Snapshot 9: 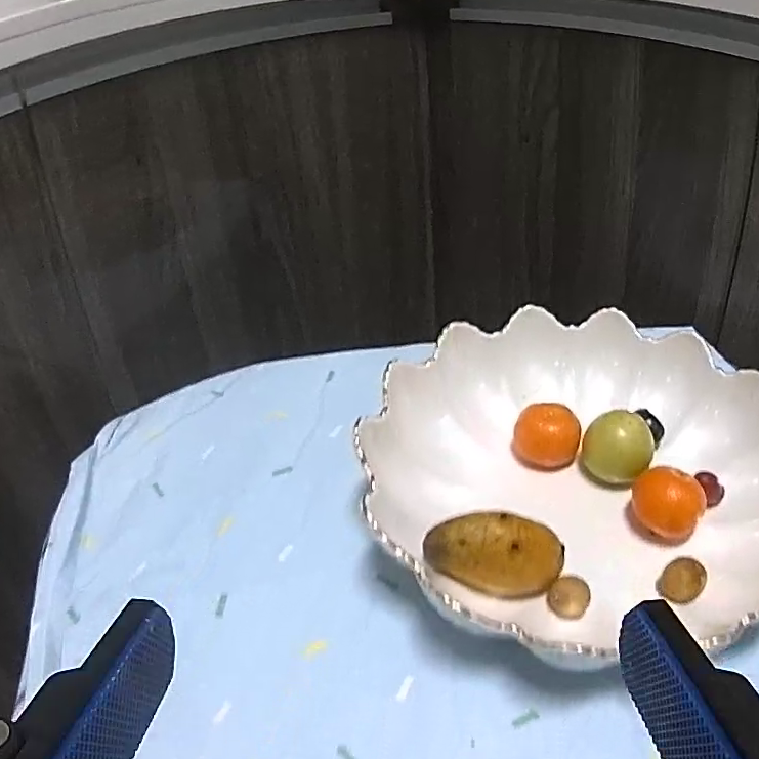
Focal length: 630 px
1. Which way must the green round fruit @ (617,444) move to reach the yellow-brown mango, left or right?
left
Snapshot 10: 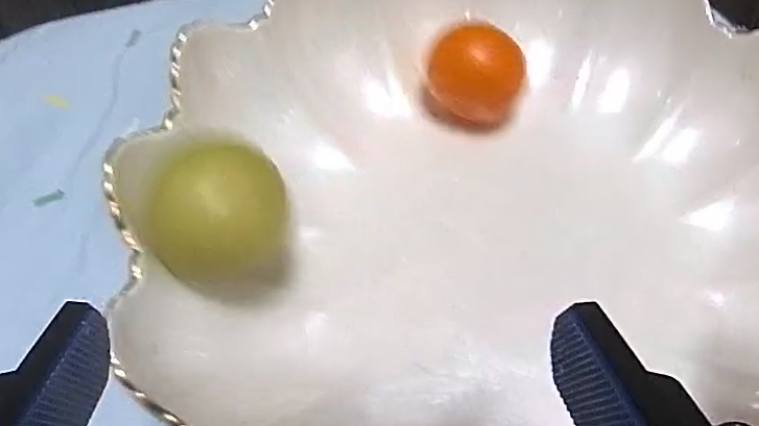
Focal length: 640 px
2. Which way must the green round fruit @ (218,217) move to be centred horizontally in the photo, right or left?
right
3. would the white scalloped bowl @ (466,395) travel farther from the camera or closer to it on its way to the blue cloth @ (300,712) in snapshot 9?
closer
